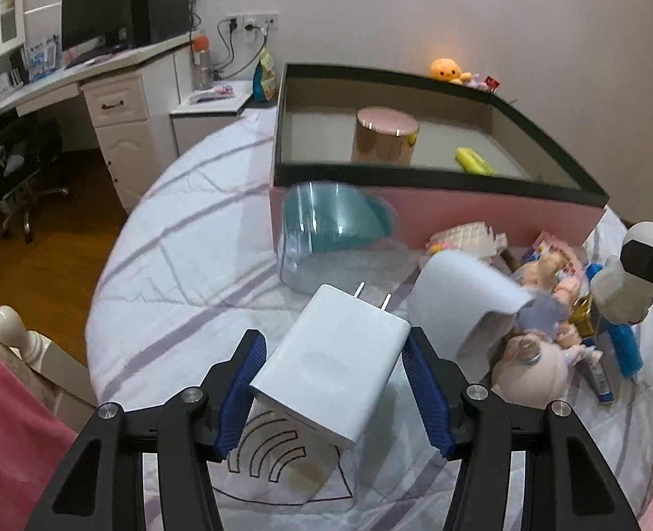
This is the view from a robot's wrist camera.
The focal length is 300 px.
> The white paper roll located at (466, 303) is how far from the camera?
A: 243 mm
B: 56 mm
C: 508 mm
D: 116 mm
D
> Could you tell me how far apart the doll located at (539, 352) and the white plug charger located at (331, 369) really are?
A: 90 mm
B: 195 mm
A
> Estimate how far from the lens the doll located at (539, 352) is.
A: 205 mm
B: 102 mm
B
